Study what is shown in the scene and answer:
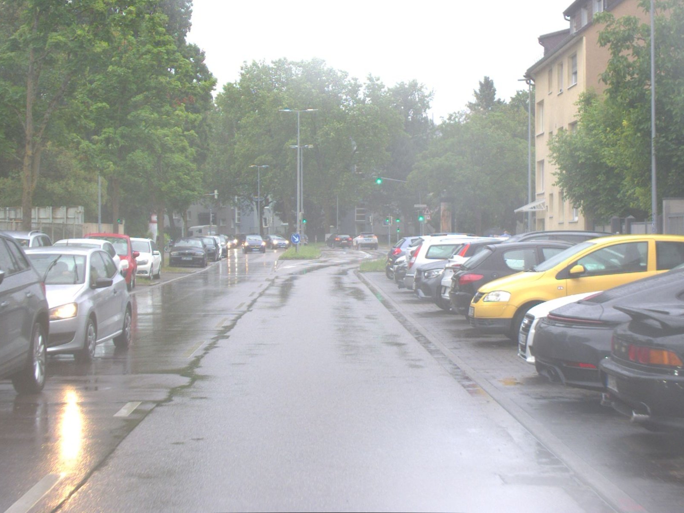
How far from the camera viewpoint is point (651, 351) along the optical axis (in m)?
10.0

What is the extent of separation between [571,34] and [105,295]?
53.1 m

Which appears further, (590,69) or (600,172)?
(590,69)

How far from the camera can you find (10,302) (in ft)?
41.9

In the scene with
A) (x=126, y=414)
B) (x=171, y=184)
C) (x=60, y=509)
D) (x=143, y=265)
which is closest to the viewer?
(x=60, y=509)

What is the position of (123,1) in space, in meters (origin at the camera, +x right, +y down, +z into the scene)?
(-4.82, -5.58, 32.25)

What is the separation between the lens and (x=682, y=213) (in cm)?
4268

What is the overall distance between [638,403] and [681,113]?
3423 centimetres

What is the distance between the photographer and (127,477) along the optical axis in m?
9.18

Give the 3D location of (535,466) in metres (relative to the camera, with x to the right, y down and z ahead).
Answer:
(1.30, 1.41, 9.92)

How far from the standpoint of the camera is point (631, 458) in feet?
33.5

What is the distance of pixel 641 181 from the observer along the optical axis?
4534 cm

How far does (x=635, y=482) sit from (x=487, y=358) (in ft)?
30.8

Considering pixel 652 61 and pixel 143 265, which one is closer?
pixel 143 265

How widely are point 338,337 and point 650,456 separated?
1168cm

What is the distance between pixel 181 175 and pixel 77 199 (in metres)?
18.2

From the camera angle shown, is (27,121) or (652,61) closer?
(27,121)

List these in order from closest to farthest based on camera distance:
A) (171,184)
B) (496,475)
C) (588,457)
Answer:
(496,475) < (588,457) < (171,184)

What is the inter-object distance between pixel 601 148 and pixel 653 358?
1668 inches

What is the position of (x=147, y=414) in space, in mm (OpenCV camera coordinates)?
(-1665, 1338, 12524)

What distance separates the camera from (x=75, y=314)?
17440mm

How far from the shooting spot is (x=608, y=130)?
51145 millimetres

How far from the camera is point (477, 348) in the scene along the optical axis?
65.4 feet
